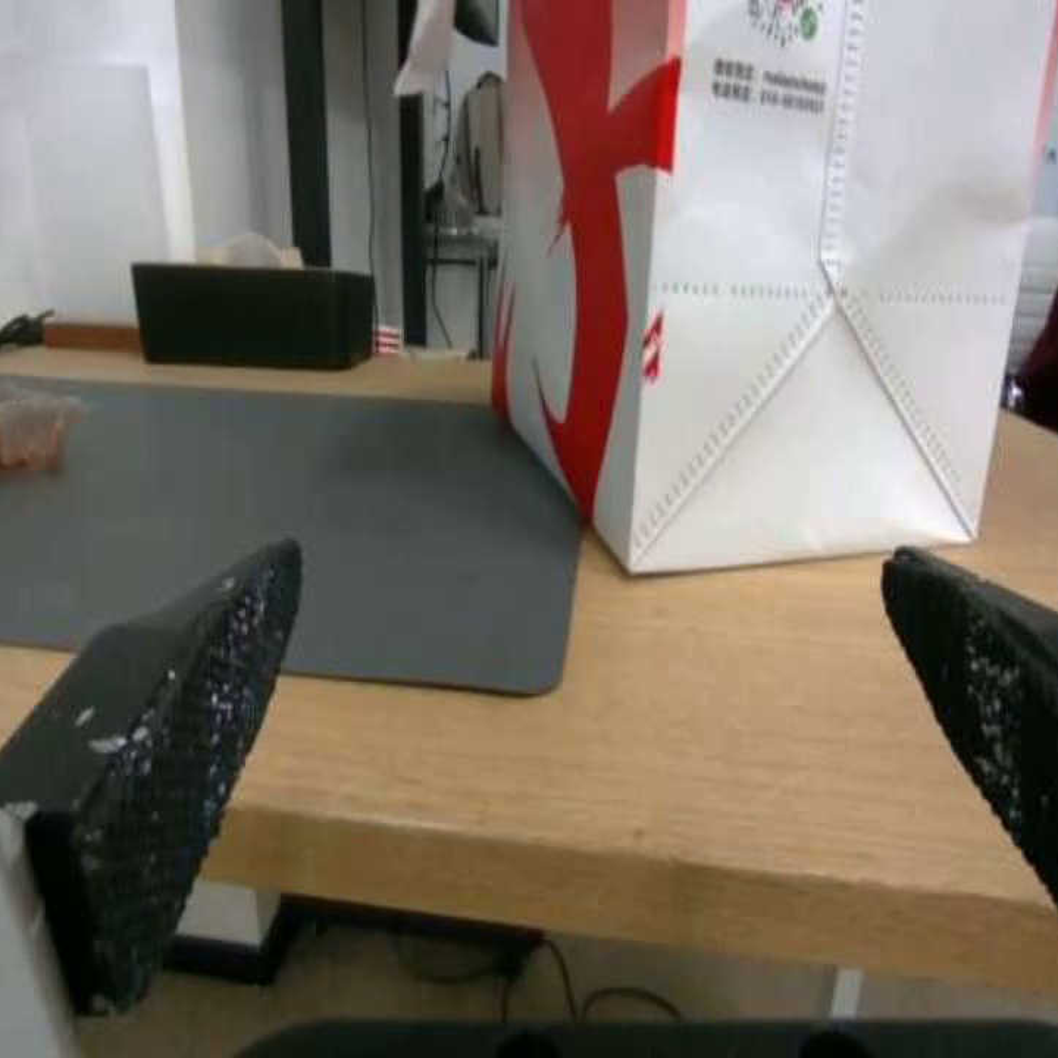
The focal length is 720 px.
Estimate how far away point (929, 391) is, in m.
0.355
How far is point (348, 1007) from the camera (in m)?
1.119
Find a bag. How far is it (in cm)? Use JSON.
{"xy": [770, 196], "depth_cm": 30.5}
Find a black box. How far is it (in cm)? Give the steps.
Location: (206, 313)
Edge pixels: (138, 313), (372, 321)
Apparent size = √((372 - 138)² + (321 - 313)²) = 234 px
Physical size ≈ 24.0 cm
Distance = focal length · physical size / apparent size = 720 · 24.0 / 234 = 73.8 cm
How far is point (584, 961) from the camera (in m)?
1.202
